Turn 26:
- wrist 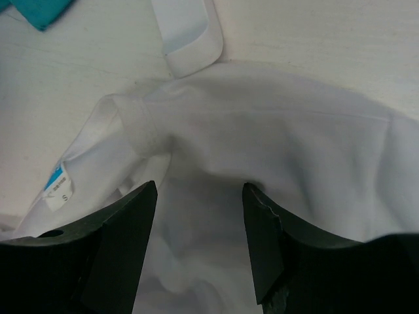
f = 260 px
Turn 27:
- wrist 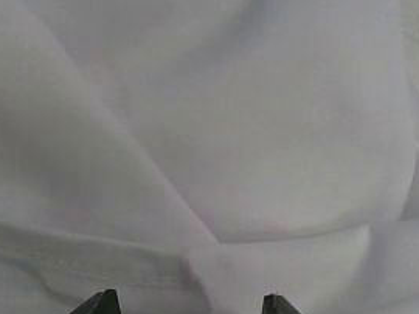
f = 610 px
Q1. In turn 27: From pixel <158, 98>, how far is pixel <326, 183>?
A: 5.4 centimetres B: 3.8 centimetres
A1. A

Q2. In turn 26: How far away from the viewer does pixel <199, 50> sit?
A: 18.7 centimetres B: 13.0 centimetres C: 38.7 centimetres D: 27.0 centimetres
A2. B

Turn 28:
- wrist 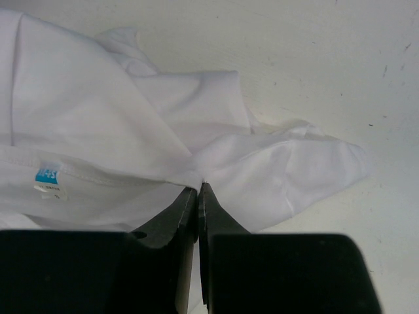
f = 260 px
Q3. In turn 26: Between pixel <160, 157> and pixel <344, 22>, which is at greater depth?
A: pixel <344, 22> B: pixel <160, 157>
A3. B

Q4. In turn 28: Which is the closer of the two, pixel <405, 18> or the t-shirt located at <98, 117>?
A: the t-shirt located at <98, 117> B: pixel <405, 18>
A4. A

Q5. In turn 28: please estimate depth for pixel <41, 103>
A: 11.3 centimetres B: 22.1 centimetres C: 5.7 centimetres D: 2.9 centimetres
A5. B

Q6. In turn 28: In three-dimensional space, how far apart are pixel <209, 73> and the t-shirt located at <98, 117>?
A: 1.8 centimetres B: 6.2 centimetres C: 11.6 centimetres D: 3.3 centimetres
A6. C

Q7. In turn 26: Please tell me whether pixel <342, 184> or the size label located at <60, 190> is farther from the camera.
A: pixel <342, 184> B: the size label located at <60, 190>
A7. B

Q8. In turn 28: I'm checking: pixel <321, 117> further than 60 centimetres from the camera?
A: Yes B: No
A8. B

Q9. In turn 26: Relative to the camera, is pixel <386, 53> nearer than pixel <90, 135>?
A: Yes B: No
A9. A

